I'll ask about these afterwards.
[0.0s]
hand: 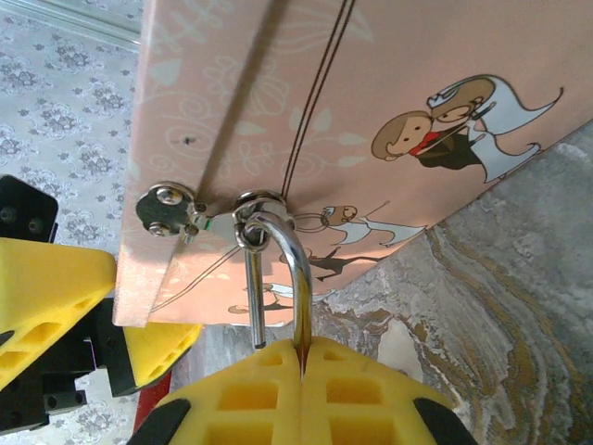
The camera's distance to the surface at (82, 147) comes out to 59 centimetres.
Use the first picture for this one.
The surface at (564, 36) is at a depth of 6 centimetres.
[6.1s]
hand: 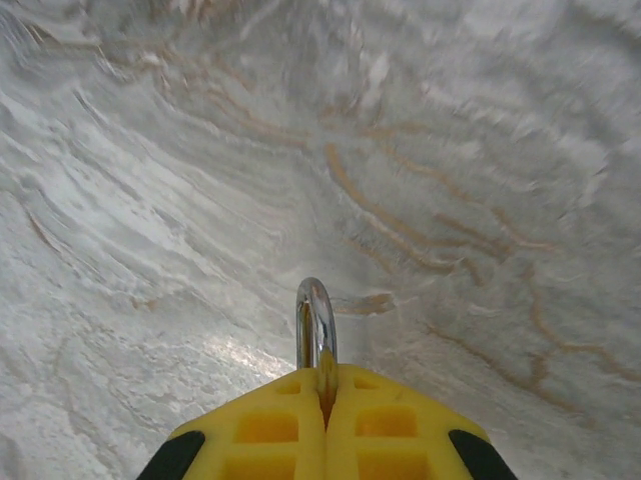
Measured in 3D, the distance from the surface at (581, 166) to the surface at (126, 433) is 18 centimetres.
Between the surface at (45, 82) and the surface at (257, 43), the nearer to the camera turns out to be the surface at (257, 43).
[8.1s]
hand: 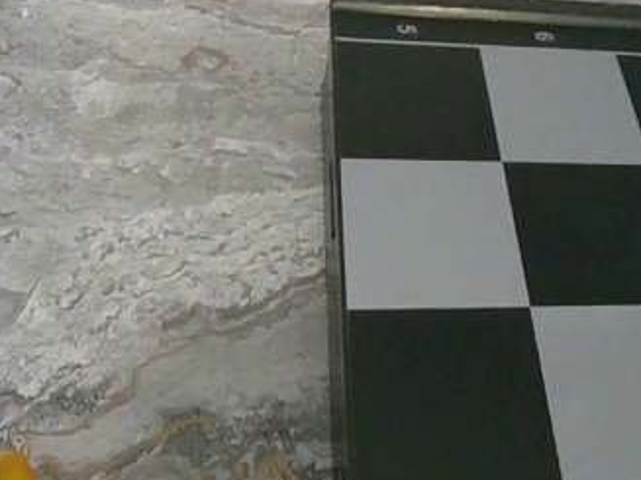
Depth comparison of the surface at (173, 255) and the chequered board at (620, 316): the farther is the surface at (173, 255).
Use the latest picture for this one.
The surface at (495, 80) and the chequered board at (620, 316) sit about 7 centimetres from each other.
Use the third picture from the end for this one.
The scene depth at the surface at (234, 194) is 8 centimetres.
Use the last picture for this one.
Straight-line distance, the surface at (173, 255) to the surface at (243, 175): 3 centimetres.
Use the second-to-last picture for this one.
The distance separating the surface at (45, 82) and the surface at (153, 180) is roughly 7 centimetres.
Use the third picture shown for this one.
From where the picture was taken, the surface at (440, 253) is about 17 centimetres away.
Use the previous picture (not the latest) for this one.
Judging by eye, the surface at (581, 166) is 10 centimetres from the camera.
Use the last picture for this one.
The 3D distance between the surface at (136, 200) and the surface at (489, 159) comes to 10 centimetres.
